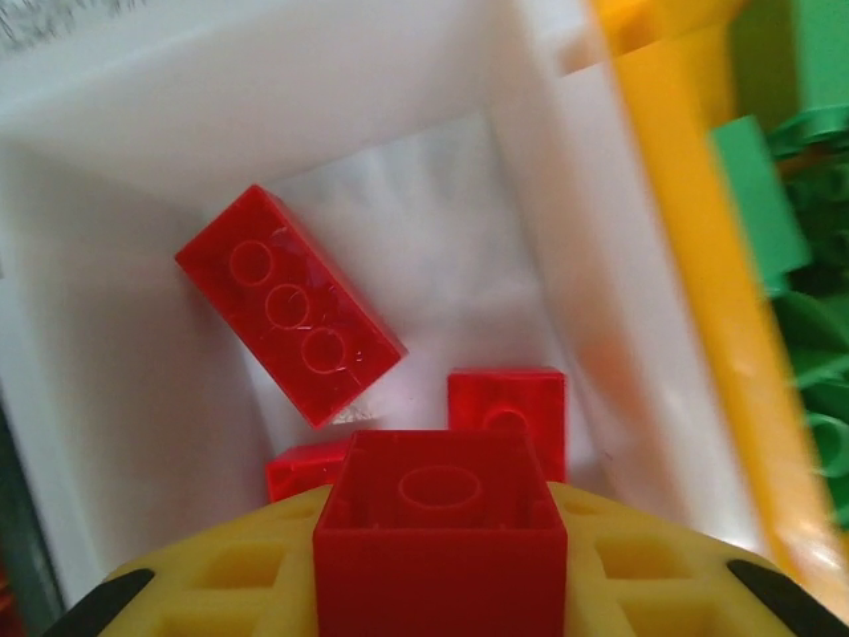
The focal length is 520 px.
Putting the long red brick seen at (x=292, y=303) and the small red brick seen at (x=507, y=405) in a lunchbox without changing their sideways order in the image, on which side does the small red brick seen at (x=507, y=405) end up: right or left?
right
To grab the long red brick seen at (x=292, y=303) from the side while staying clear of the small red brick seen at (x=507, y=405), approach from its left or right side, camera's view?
left
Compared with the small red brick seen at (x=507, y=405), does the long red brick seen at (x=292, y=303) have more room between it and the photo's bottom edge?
yes
